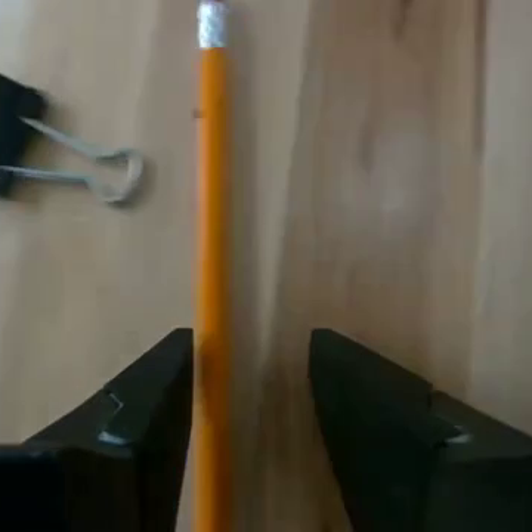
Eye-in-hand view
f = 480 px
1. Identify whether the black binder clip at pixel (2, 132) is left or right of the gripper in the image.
left
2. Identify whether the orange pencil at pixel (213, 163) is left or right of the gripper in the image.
left
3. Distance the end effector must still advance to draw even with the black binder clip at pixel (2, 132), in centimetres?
4.2 cm
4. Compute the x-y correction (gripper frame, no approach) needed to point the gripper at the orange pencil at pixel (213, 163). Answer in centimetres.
left 1.1 cm; up 3.9 cm
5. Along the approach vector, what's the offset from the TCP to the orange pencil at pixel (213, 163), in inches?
1.1 in
